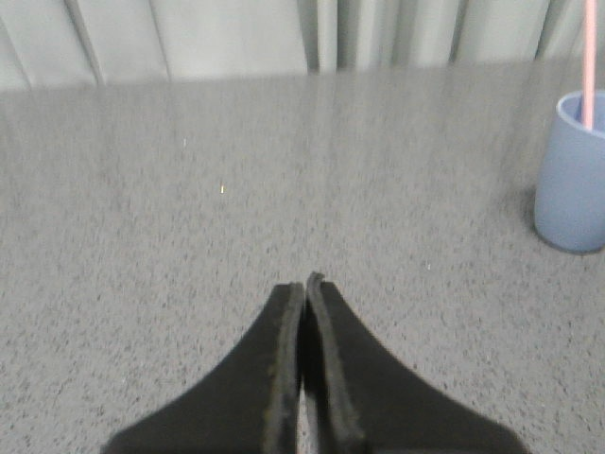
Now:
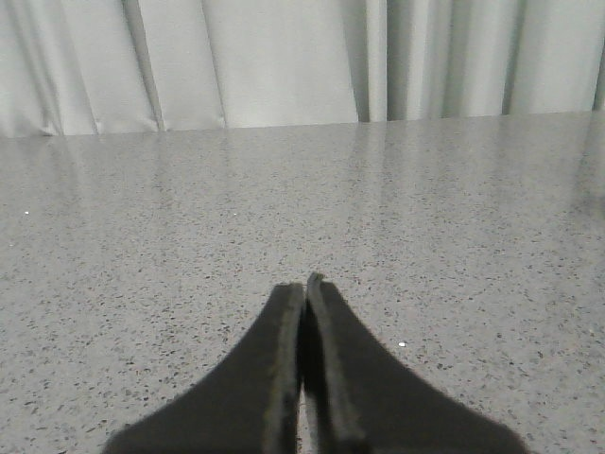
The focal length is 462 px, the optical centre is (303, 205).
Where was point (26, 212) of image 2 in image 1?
out of view
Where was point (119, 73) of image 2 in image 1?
[45, 20]
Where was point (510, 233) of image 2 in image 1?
[441, 232]
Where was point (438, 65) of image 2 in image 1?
[389, 7]
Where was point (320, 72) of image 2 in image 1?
[267, 17]
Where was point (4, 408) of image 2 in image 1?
out of view
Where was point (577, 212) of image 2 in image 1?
[501, 203]
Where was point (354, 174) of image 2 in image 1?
[303, 151]
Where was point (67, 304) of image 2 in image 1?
[36, 335]
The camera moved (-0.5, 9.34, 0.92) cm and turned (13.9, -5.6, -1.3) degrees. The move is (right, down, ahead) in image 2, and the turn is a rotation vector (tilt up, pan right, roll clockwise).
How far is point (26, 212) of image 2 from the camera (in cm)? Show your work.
Match in image 1: out of view, so can't triangulate
Estimated depth ~ 41.4 cm
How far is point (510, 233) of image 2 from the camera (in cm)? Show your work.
Match in image 1: (441, 232)
Lens distortion: small
Corrected for the turn = (441, 232) rotated by (-13.9, 5.6, 1.3) degrees = (498, 356)
Parallax in y = 356 - 233 = 123 px
Pixels from centre = 356 - 205 = 151 px
Depth = (focal length * move down - pixels from centre * move ahead) / parallax = (462 * 9.34 - 151 * 0.92) / 123 = (4315.08 - 138.92) / 123 = 4176.16 / 123 = 34.0 cm
